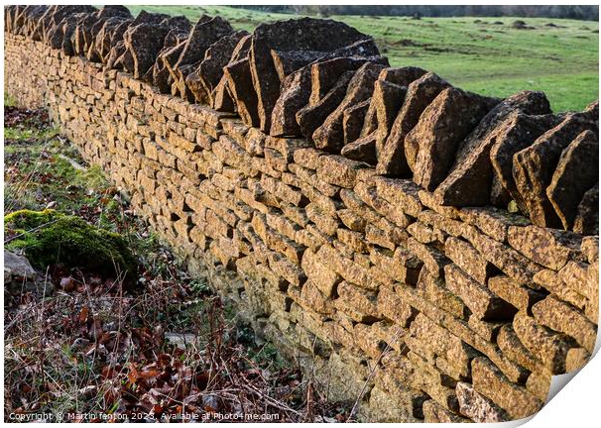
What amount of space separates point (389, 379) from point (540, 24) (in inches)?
108

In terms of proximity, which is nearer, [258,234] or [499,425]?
[499,425]

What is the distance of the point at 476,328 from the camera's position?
3231mm

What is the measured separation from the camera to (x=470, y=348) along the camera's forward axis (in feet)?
10.8

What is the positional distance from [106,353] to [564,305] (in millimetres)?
2898

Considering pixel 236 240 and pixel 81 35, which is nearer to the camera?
pixel 236 240

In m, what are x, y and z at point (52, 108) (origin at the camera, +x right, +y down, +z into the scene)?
(-3.81, -1.62, 11.31)

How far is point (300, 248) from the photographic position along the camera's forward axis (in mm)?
4637

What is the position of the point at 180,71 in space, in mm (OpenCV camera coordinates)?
(-1036, -1223, 6337)

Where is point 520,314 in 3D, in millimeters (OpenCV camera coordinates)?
(903, 414, 3028)

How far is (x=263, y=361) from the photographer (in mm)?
4856

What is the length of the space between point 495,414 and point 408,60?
4576mm

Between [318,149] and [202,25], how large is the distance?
2.54 m

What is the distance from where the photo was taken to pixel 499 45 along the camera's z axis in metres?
6.49

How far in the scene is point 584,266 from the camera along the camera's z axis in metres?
2.69

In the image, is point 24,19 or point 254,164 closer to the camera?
point 254,164

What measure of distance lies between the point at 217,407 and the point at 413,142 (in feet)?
5.86

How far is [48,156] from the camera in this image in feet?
31.3

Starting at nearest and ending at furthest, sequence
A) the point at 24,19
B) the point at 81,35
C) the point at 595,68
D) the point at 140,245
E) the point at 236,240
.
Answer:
the point at 595,68
the point at 236,240
the point at 140,245
the point at 81,35
the point at 24,19

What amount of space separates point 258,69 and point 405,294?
205 centimetres

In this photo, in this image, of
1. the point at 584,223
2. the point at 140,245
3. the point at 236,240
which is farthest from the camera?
the point at 140,245

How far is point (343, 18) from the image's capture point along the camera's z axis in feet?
18.9

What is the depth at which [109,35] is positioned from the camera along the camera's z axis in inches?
335
